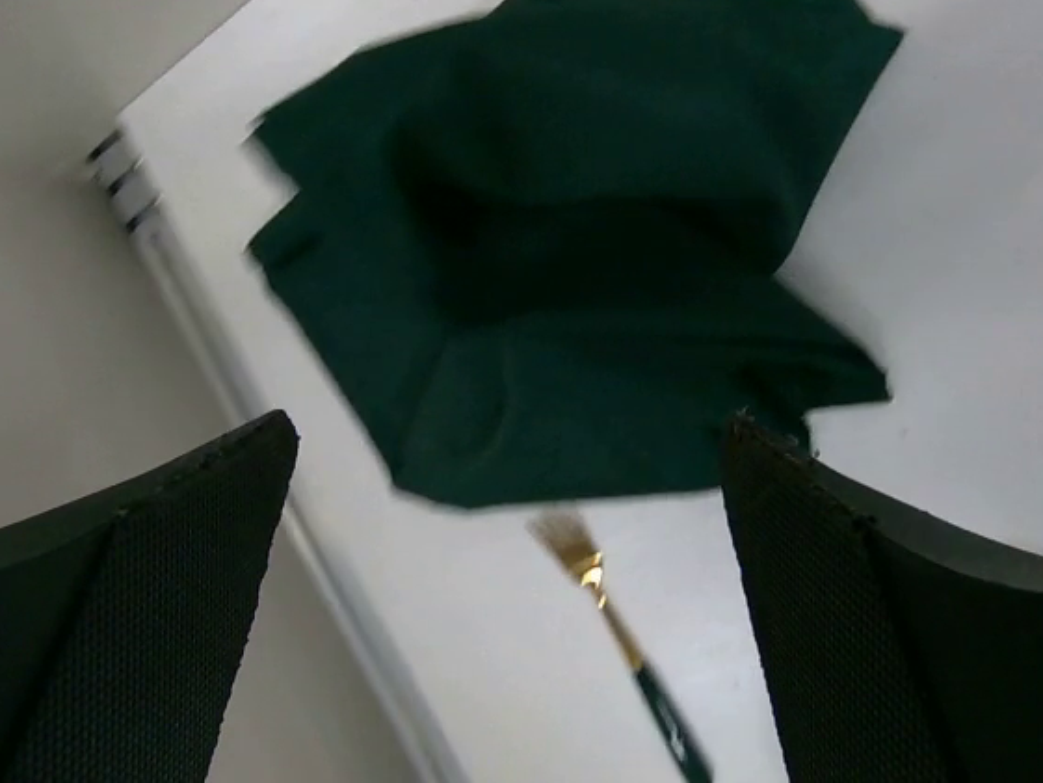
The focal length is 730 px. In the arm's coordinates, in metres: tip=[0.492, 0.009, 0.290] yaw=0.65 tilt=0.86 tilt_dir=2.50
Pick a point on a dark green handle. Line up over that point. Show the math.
Dark green handle: at (683, 744)
Going straight down, the gripper lands at: (648, 353)
Offset right in the image ≈ 0.013 m
Offset up in the image ≈ -0.239 m
Image right, in the arm's axes = (cos(yaw), sin(yaw)) = (cos(0.65), sin(0.65)) = (0.796, 0.605)
Image up, in the arm's axes = (-sin(yaw), cos(yaw)) = (-0.605, 0.796)
Move = offset right · image right + offset up · image up = 0.013 · (0.796, 0.605) + (-0.239) · (-0.605, 0.796) = (0.155, -0.182) m
New position = tip + move = (0.492, 0.009) + (0.155, -0.182) = (0.647, -0.173) m
Distance to move = √(0.155² + (-0.182)²) = 0.239 m
Lined up already (within 0.02 m)? 0.239 ≥ 0.02, so no
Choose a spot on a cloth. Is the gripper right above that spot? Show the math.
Cloth: at (538, 229)
Going straight down, the gripper lands at: (648, 353)
Offset right in the image ≈ -0.044 m
Offset up in the image ≈ 0.055 m
Image right, in the arm's axes = (cos(yaw), sin(yaw)) = (cos(0.65), sin(0.65)) = (0.796, 0.605)
Image up, in the arm's axes = (-sin(yaw), cos(yaw)) = (-0.605, 0.796)
Move = offset right · image right + offset up · image up = -0.044 · (0.796, 0.605) + 0.055 · (-0.605, 0.796) = (-0.068, 0.017) m
New position = tip + move = (0.492, 0.009) + (-0.068, 0.017) = (0.424, 0.026) m
Distance to move = √((-0.068)² + 0.017²) = 0.070 m
Lined up (within 0.02 m)? 0.070 ≥ 0.02, so no
